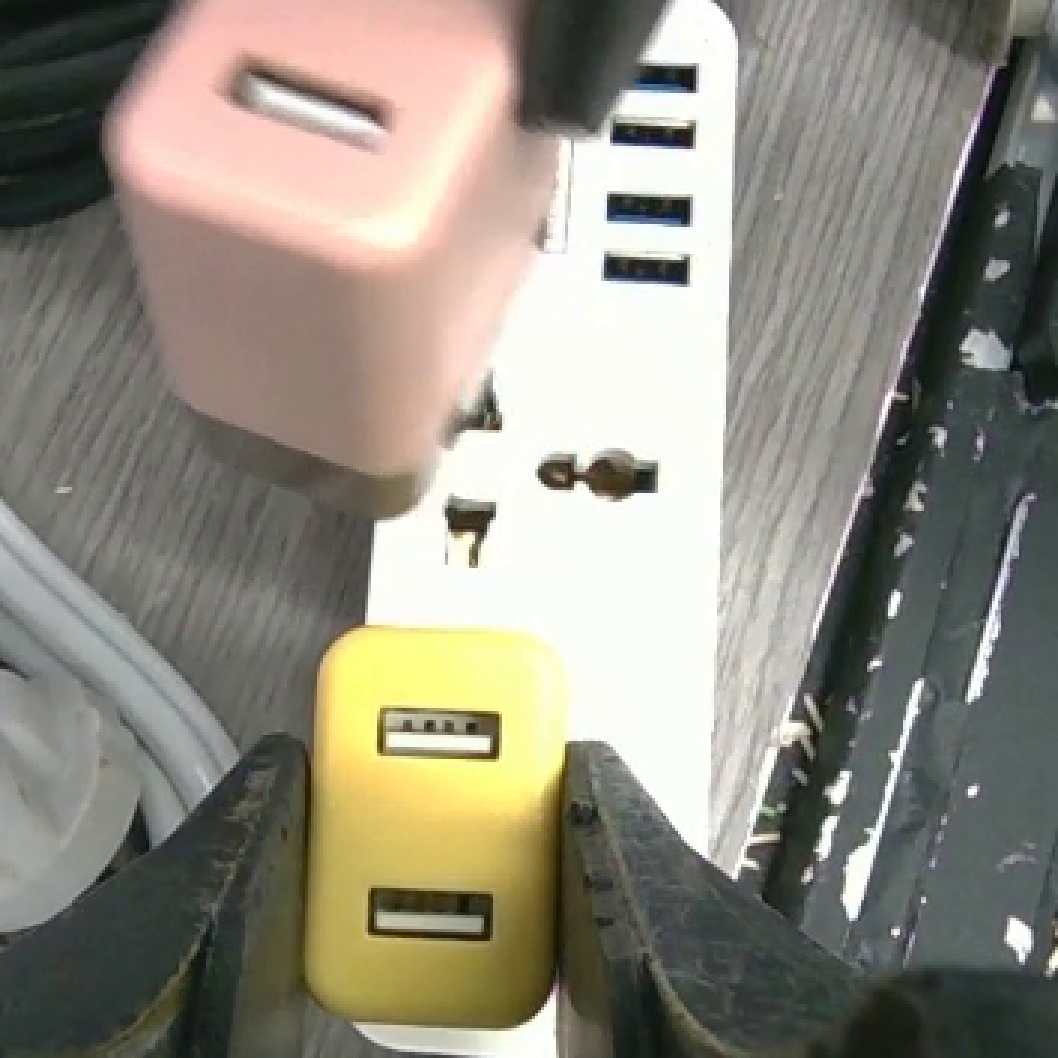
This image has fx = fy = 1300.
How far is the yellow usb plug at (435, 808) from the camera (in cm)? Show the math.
Physical span: about 3.9 cm
Edge pixels: (425, 1023), (444, 631)
Apparent span = sqrt((444 - 425)^2 + (1023 - 631)^2) = 392 px
Depth = focal length * physical span / apparent span = 1300 * 3.9 / 392 = 12.9 cm
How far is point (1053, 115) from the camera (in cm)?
24.0
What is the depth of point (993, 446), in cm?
22.6
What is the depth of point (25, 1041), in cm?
6.6
